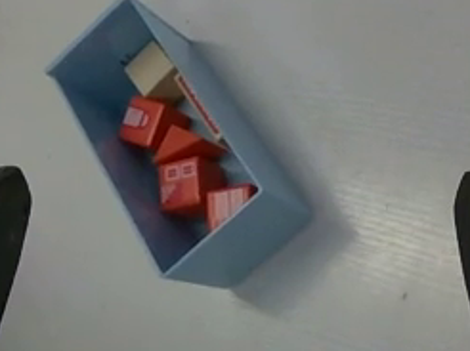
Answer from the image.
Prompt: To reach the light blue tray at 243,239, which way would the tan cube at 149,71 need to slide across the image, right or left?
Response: right

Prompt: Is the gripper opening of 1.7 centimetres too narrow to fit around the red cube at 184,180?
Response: yes

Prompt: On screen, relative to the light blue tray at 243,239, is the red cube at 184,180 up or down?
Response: up

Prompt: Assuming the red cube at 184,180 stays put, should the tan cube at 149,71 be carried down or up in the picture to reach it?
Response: down

